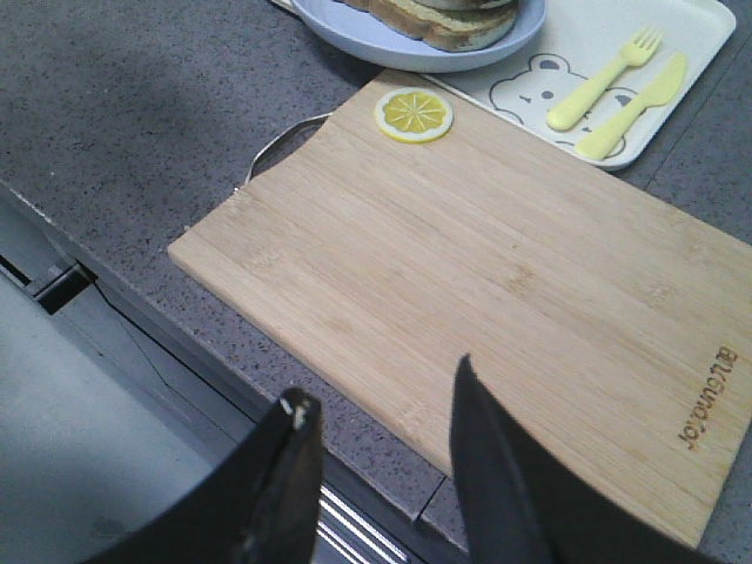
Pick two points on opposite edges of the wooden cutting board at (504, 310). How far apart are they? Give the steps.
Physical size: about 32.7 cm
Opposite edges: (250, 182), (743, 432)
Size in the image = sqrt((743 - 250)^2 + (432 - 182)^2) = 553 px
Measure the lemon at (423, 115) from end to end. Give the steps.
Physical size: about 5.9 cm
Opposite edges: (374, 115), (452, 115)
Size in the image = 452 - 374 = 78 px
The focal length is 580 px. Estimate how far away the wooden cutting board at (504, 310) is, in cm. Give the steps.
Depth = focal length * physical size / size in the image = 580 * 32.7 / 553 = 34.3 cm
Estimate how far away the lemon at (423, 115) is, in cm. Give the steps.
Depth = focal length * physical size / size in the image = 580 * 5.9 / 78 = 43.9 cm
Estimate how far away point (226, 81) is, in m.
0.475
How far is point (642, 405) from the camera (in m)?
0.315
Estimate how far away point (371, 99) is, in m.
0.444
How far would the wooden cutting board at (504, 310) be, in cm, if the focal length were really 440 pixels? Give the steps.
Depth = focal length * physical size / size in the image = 440 * 32.7 / 553 = 26.0 cm
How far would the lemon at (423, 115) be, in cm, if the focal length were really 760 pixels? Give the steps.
Depth = focal length * physical size / size in the image = 760 * 5.9 / 78 = 57.5 cm
